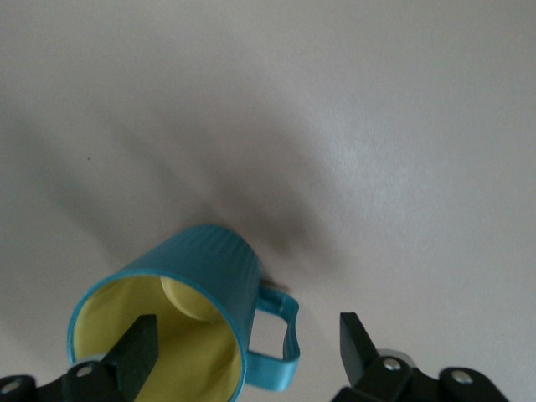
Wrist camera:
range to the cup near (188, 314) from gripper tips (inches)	3
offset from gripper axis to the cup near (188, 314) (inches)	left by 2 and down by 1
